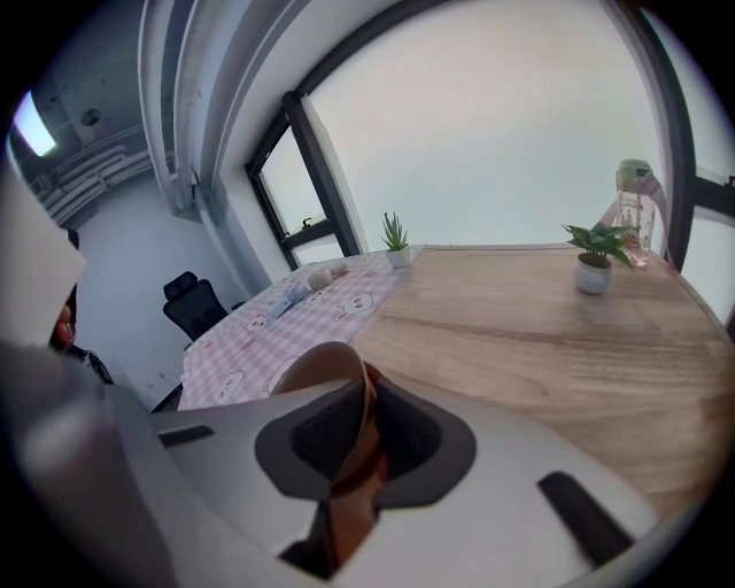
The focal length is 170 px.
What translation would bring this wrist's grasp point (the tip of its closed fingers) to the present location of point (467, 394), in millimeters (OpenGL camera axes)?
(95, -41, -28)

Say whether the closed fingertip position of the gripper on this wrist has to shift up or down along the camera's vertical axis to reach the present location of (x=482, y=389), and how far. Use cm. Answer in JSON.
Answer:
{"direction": "down", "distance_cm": 3.7}

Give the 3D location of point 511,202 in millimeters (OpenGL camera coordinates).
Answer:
(550, 355, -529)

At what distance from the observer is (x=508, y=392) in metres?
0.118

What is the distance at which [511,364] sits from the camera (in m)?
0.138

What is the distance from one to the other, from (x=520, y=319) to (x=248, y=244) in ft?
6.295

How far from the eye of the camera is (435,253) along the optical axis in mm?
445

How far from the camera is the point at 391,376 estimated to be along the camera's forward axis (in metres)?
0.184

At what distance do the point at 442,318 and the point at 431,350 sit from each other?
2.28 inches

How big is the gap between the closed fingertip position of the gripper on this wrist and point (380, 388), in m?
0.017

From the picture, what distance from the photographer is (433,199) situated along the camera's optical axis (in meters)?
0.714

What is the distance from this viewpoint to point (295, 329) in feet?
1.152

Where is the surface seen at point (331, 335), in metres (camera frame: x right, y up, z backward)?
(-0.070, -0.075, -0.290)

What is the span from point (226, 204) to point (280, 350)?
6.255 ft

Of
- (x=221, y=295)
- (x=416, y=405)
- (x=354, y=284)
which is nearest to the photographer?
(x=416, y=405)

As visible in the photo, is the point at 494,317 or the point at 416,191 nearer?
the point at 494,317

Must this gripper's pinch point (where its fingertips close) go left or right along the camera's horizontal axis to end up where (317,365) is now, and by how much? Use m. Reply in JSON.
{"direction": "left", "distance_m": 0.040}

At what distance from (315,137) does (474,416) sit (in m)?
1.282

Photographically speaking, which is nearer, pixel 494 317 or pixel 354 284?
pixel 494 317

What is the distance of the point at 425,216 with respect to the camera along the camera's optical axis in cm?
78.4

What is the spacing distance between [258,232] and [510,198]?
1875 millimetres

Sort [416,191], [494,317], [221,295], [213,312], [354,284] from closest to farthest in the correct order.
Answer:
1. [494,317]
2. [354,284]
3. [416,191]
4. [213,312]
5. [221,295]

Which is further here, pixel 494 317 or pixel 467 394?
pixel 494 317

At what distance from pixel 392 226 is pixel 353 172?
0.704 metres

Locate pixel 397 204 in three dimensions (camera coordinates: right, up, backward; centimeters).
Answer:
(13.3, 45.2, -83.2)

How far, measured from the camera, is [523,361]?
0.134 meters

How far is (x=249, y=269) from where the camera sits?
183.2 centimetres
